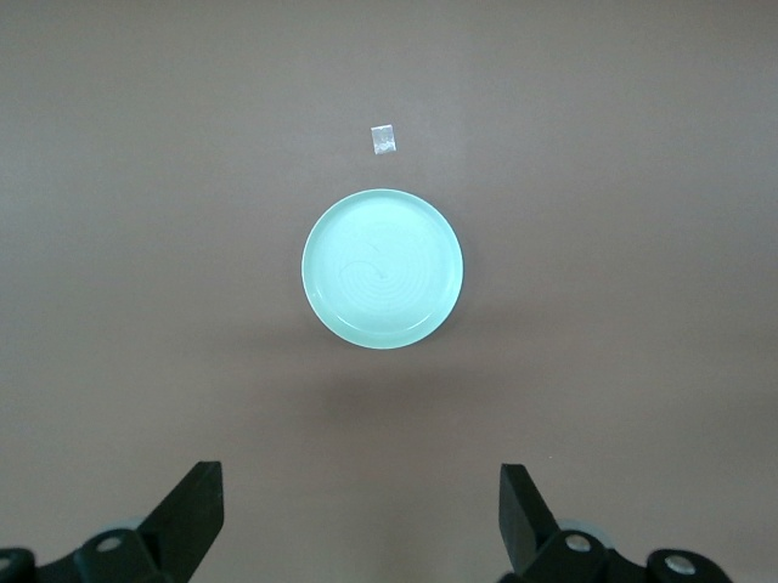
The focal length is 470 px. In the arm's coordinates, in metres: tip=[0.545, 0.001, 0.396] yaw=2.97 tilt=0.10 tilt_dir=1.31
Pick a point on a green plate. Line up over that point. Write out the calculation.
Green plate: pixel (383, 267)
Spot straight below the gripper: (386, 287)
Error right in the picture ~ -0.003 m
Error up in the picture ~ 0.024 m
Picture right, in the arm's axes = (cos(yaw), sin(yaw)) = (cos(2.97), sin(2.97)) = (-0.985, 0.171)
Picture up, in the arm's axes = (-sin(yaw), cos(yaw)) = (-0.171, -0.985)
Move = error right * picture right + error up * picture up = -0.003 * (-0.985, 0.171) + 0.024 * (-0.171, -0.985) = (-0.001, -0.024) m
New position = tip + move = (0.545, 0.001) + (-0.001, -0.024) = (0.544, -0.023) m
Distance to move = sqrt((-0.001)**2 + (-0.024)**2) = 0.024 m
Lined up already (within 0.02 m)? 0.024 >= 0.02, so no
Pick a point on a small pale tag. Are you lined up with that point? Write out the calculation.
Small pale tag: pixel (385, 141)
Spot straight below the gripper: (386, 287)
Error right in the picture ~ 0.003 m
Error up in the picture ~ 0.167 m
Picture right, in the arm's axes = (cos(yaw), sin(yaw)) = (cos(2.97), sin(2.97)) = (-0.985, 0.171)
Picture up, in the arm's axes = (-sin(yaw), cos(yaw)) = (-0.171, -0.985)
Move = error right * picture right + error up * picture up = 0.003 * (-0.985, 0.171) + 0.167 * (-0.171, -0.985) = (-0.032, -0.164) m
New position = tip + move = (0.545, 0.001) + (-0.032, -0.164) = (0.513, -0.163) m
Distance to move = sqrt((-0.032)**2 + (-0.164)**2) = 0.167 m
Lined up (within 0.02 m)? 0.167 >= 0.02, so no
